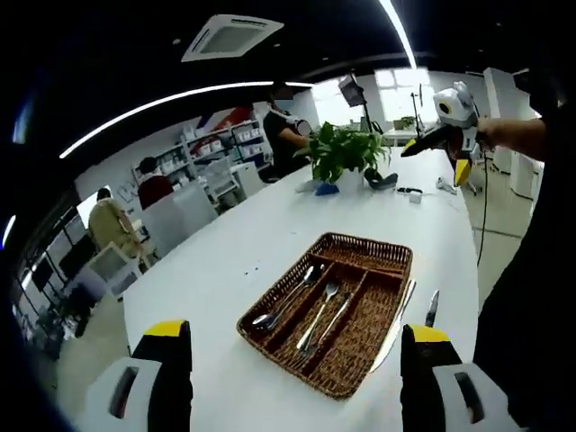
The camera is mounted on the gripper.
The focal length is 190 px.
how far between point <257, 319> and point <337, 76>
I need it in centimetres. Use a full sentence. Answer: The distance of point <257, 319> from point <337, 76> is about 606.6 cm.
How far away does point <257, 319> sit from the point where this was shot? I need it in centimetres. Use a full sentence. Answer: In camera coordinates, point <257, 319> has a depth of 36.9 cm.
Point <209, 339> or point <422, 156>, farther from camera? Use a full sentence. Answer: Of point <209, 339> and point <422, 156>, the one sitting further away is point <422, 156>.
Can you tell how far point <371, 238> is from the camera? I need it in centimetres. Use a full sentence. Answer: The distance between the lens and point <371, 238> is 54.2 cm.
Less than 900 cm from the camera: is that where point <337, 76> is? True or false? Answer: true
